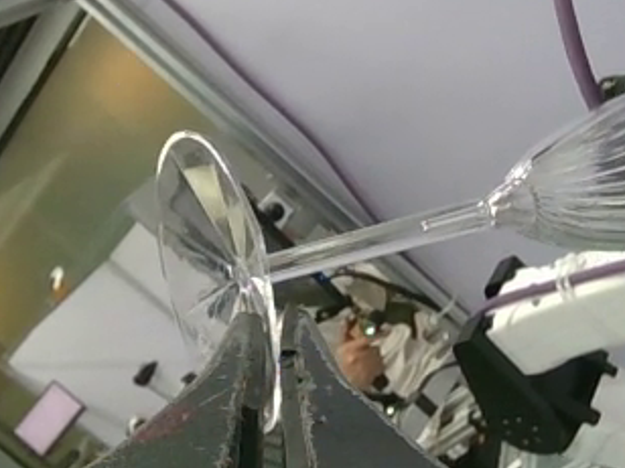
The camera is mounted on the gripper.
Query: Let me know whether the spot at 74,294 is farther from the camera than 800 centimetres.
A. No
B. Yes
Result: A
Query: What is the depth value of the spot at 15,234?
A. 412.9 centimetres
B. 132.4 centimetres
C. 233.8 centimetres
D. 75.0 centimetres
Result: A
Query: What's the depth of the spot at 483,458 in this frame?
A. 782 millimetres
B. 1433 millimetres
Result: B
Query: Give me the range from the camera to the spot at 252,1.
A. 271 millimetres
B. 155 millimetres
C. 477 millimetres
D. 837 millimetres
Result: D
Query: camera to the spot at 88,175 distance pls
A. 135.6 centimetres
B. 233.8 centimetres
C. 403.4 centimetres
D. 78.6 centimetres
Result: C
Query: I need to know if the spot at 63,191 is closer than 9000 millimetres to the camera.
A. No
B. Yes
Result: B
